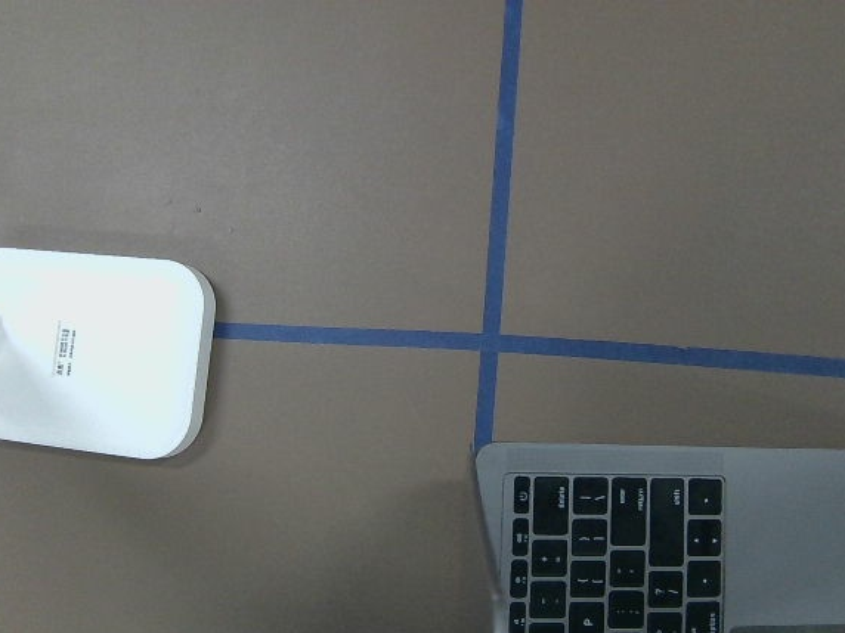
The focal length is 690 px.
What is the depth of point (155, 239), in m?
0.431
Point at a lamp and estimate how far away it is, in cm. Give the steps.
Position in the image: (121, 317)
Endpoints: (72, 449), (92, 254)
Span in pixels = √((92 - 72)² + (449 - 254)²) = 196 px
True span ≈ 12.0 cm
Depth = focal length · true span / span in pixels = 690 · 12.0 / 196 = 42.2 cm
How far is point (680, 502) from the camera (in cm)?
35.7
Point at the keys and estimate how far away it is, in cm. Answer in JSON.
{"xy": [625, 608], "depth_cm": 35.7}
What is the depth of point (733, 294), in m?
0.366
